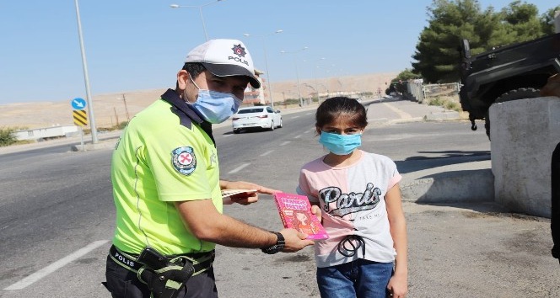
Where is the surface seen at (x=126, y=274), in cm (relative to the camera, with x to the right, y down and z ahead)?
(-55, 45, 208)

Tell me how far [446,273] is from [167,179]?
326cm

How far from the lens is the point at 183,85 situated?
2.11 metres

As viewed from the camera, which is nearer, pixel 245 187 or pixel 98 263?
pixel 245 187

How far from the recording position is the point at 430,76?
203 ft

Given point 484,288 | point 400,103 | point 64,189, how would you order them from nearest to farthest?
point 484,288, point 64,189, point 400,103

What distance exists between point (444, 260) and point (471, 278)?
19.8 inches

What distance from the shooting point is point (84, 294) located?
4523 millimetres

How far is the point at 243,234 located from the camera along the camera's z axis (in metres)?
2.06

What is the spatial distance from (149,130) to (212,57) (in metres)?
0.34

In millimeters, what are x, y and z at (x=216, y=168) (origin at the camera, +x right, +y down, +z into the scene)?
(-231, 72, 2113)

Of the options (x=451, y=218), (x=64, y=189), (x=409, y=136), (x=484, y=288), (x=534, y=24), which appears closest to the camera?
(x=484, y=288)

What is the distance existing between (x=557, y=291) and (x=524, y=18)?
70095 millimetres

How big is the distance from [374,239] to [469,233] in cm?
348

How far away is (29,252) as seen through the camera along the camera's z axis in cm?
612

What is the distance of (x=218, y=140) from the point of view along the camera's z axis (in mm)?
23922

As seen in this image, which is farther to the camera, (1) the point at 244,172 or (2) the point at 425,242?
(1) the point at 244,172

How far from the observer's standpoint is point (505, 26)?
59.6m

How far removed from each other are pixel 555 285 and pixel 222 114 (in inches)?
123

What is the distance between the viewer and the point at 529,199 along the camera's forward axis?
20.7 feet

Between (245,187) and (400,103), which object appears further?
(400,103)

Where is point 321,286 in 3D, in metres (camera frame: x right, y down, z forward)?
(0.19, 0.64, 2.71)

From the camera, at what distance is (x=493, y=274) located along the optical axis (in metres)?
4.47
